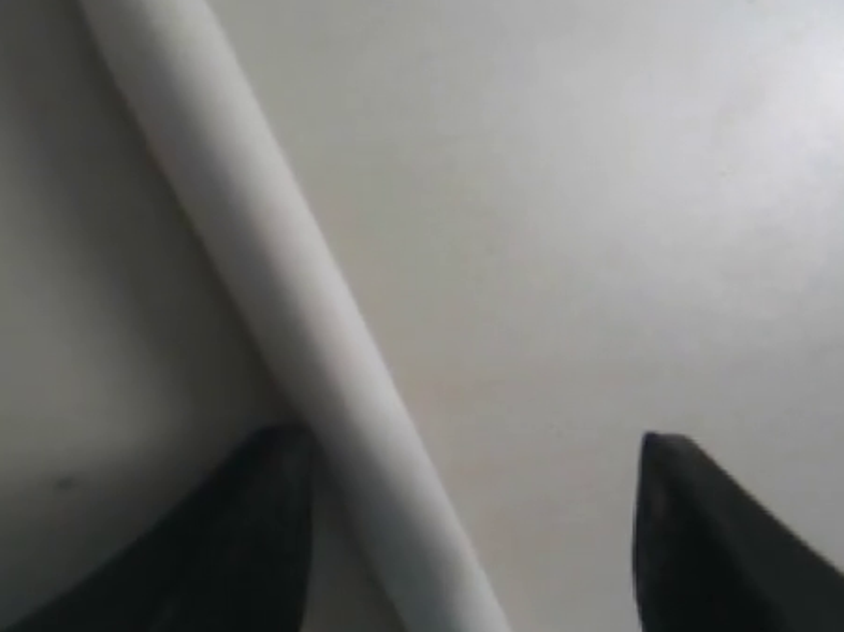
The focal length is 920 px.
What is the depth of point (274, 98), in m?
0.117
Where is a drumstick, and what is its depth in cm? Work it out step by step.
Location: (173, 66)
Opposite edges: (244, 313), (336, 267)
Size in pixels = sqrt((336 - 244)^2 + (313 - 267)^2) = 103 px
Real size ≈ 1.3 cm
Distance from the camera = focal length * real size / size in pixels = 920 * 1.3 / 103 = 11.6 cm
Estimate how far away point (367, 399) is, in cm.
12.4
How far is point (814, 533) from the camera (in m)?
0.184
